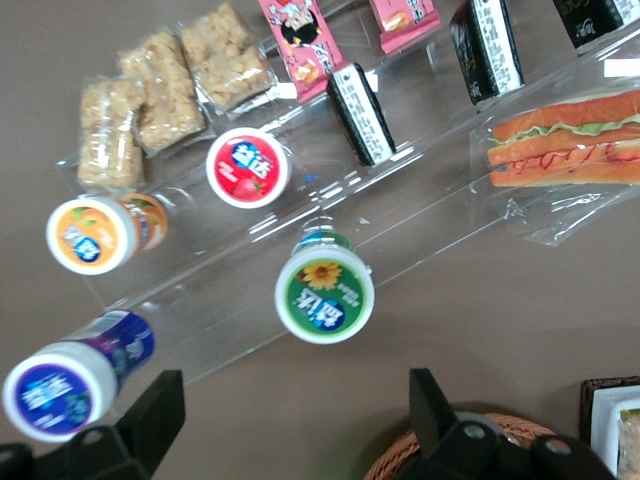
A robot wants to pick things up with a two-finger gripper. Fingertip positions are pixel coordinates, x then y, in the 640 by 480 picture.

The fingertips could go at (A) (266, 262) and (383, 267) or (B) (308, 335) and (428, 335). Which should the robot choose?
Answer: A

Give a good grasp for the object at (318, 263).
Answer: [[264, 285], [383, 280]]

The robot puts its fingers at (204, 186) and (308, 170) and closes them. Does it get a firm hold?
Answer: Yes

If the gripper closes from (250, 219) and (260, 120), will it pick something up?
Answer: Yes

